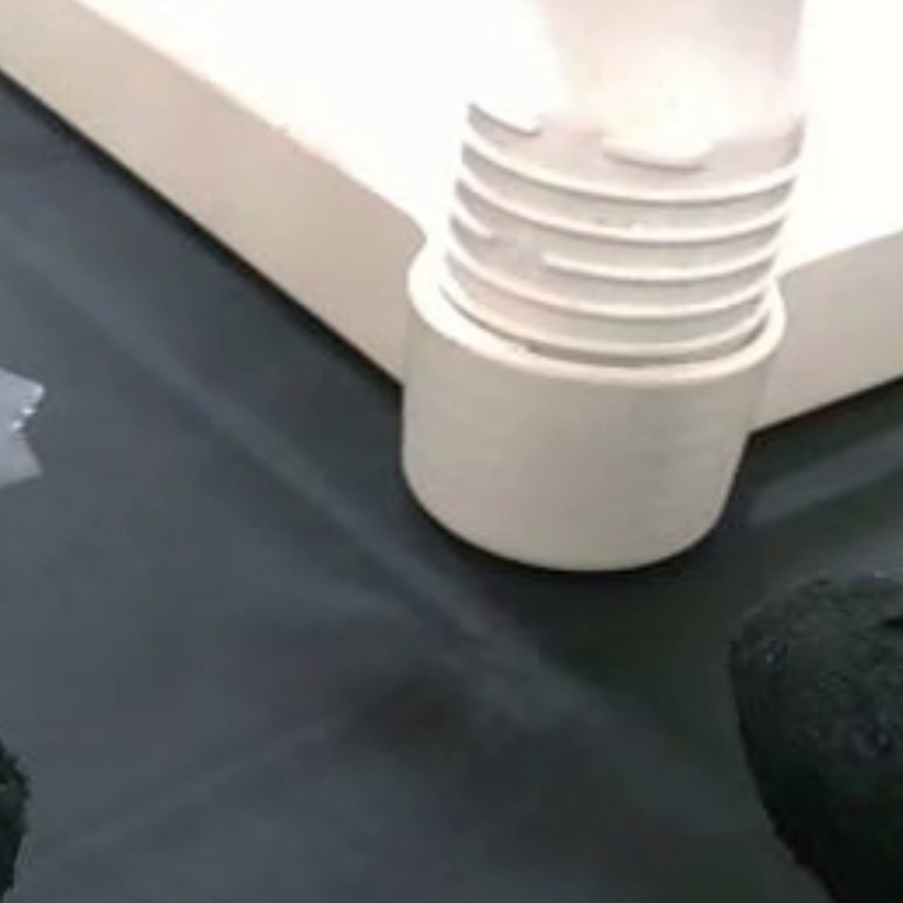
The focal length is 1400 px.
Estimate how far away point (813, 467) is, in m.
0.256
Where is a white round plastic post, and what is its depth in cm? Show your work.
Pixel: (600, 313)
Opposite edges: (465, 120), (791, 168)
Size in pixels = √((791 - 465)² + (168 - 120)²) = 330 px
Actual size ≈ 4.5 cm
Distance from the camera = focal length × actual size / size in pixels = 1400 × 4.5 / 330 = 19.1 cm
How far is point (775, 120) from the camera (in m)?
0.185
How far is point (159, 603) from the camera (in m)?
0.224
